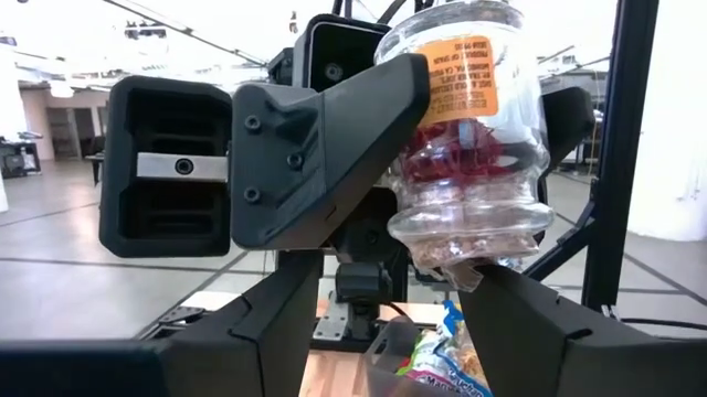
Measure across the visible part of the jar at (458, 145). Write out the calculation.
Physical span ≈ 3.3 cm
Edge pixels: (402, 150), (546, 138)
Apparent span = √((546 − 402)² + (150 − 138)²) = 144 px
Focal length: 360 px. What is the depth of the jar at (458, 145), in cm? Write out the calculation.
Distance from the camera = focal length × physical span / apparent span = 360 × 3.3 / 144 = 8.2 cm
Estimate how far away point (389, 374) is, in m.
0.44
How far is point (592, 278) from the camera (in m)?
0.54
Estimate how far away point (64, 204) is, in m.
5.09
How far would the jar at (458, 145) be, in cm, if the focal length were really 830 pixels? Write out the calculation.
Distance from the camera = focal length × physical span / apparent span = 830 × 3.3 / 144 = 19.0 cm
